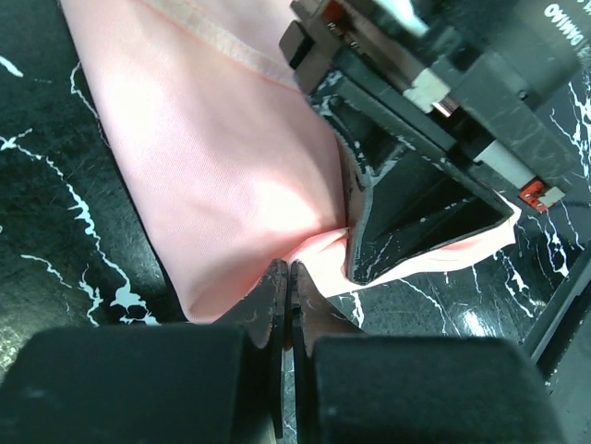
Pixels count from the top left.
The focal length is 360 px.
Am I, at my fingertips, closer than 2.6 cm to the pink napkin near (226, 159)? -> no
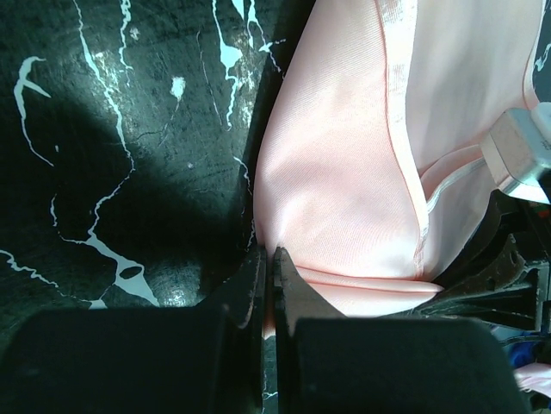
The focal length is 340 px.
Am I, at my fingertips, closer than 9.3 cm to the cloth near (374, 185)? -> yes
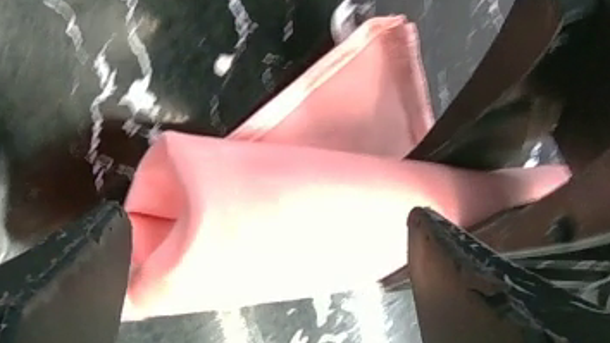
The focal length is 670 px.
Am I, at my fingertips, closer than 2 cm to the pink napkin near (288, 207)? -> no
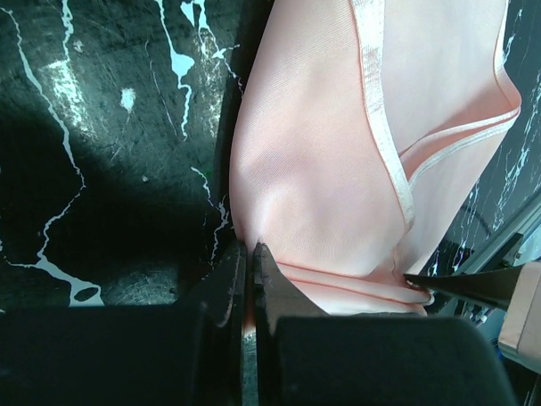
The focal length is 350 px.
Am I, at my fingertips, closer than 21 cm to the cloth near (381, 103)? -> yes
